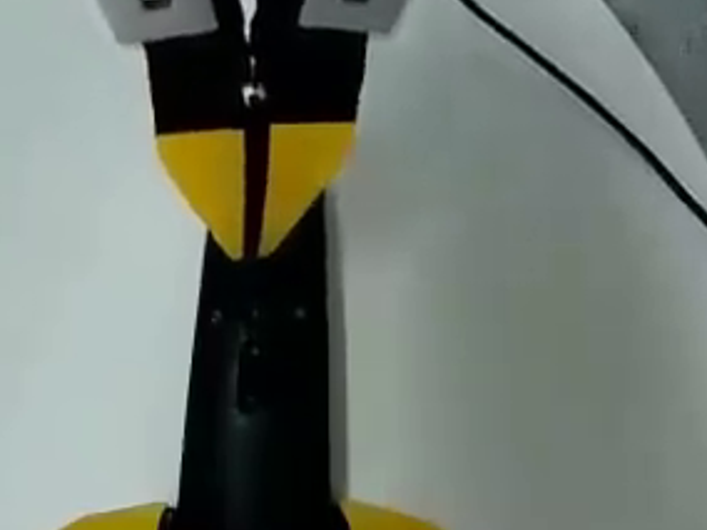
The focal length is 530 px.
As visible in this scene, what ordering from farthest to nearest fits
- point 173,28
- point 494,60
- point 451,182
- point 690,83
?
point 690,83
point 494,60
point 451,182
point 173,28

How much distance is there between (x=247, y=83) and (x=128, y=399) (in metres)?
0.098

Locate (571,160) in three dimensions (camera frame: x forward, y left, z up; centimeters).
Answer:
(21.8, -9.9, 4.5)

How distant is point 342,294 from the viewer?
17.2cm

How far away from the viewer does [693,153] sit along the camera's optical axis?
23.3 centimetres

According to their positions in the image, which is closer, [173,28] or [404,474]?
[173,28]

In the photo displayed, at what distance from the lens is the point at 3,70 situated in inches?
9.22

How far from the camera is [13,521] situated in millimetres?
117

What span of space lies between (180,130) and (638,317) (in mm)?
167

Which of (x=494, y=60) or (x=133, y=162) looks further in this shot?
(x=494, y=60)

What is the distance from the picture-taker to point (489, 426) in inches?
5.90

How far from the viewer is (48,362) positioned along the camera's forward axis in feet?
0.482

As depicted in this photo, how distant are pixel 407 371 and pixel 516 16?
239mm

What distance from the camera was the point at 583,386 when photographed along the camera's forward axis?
0.520 ft

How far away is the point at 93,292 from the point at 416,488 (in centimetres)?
12.2

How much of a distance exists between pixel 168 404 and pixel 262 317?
3.9 centimetres

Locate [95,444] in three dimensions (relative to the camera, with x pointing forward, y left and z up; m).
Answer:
(0.135, 0.074, -0.054)

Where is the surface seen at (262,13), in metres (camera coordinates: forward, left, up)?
(0.113, 0.020, 0.059)

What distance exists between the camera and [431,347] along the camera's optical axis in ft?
0.537

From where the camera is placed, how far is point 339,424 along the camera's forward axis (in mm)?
148

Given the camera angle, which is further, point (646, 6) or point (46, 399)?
point (646, 6)

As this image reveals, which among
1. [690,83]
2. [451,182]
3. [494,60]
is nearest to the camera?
[451,182]
